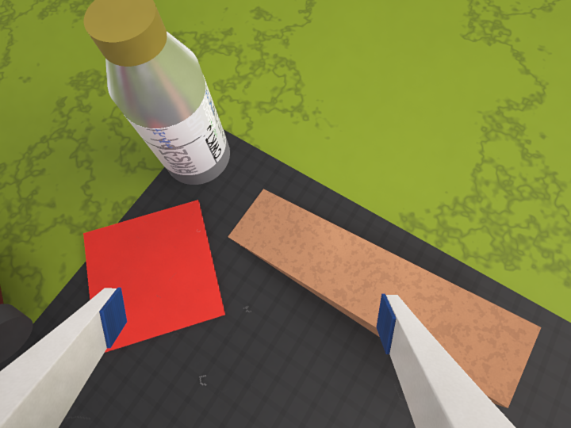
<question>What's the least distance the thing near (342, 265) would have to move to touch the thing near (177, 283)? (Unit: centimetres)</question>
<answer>1.3 cm</answer>
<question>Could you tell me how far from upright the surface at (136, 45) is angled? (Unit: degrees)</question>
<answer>0°</answer>
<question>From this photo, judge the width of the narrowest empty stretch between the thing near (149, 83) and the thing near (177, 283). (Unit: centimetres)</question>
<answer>1.3 cm</answer>
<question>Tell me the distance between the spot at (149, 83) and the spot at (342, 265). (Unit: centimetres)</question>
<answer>13.8 cm</answer>
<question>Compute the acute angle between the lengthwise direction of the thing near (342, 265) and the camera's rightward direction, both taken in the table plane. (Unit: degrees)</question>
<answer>34°</answer>
